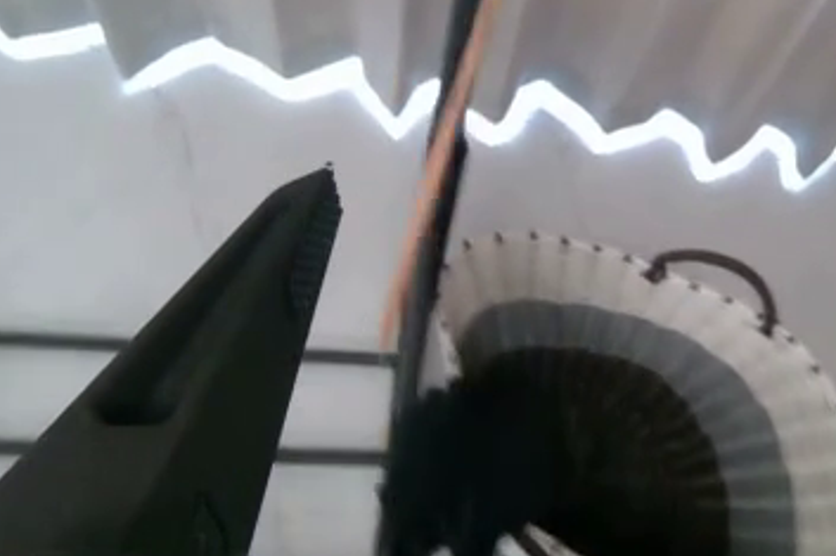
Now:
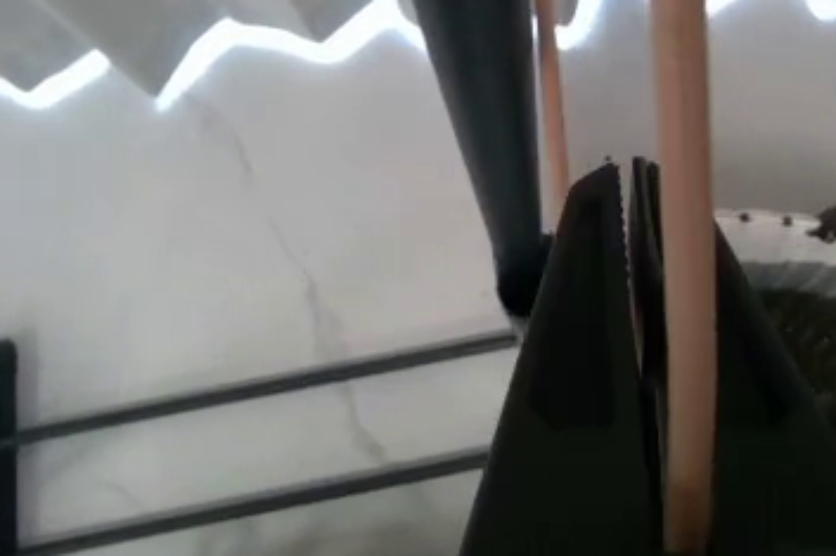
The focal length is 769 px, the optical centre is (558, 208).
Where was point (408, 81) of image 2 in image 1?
[348, 137]
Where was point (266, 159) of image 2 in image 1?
[207, 158]
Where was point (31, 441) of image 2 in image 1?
out of view
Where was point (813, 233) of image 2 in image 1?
[645, 274]
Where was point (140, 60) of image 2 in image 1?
[129, 46]
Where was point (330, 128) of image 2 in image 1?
[272, 149]
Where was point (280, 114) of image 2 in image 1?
[232, 125]
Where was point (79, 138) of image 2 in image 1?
[44, 94]
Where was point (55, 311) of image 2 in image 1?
out of view
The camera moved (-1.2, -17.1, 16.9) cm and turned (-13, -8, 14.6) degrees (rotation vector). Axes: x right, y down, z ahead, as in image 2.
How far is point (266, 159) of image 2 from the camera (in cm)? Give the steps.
In image 1: (207, 158)
Lens distortion: small
With the camera's turn undone = (207, 158) rotated by (13, 8, -14.6) degrees = (298, 63)
Parallax in y = 63 - 159 = -96 px
Pixels from centre = 63 - 208 = -145 px
Depth = (focal length * move down - pixels from centre * move ahead) / parallax = (769 * (-17.1) - (-145) * 16.9) / (-96) = (-13149.9 - (-2450.5)) / (-96) = -10699.4 / (-96) = 111.5 cm
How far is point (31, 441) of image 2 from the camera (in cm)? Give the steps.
In image 1: out of view, so can't triangulate
Estimated depth: about 98.5 cm
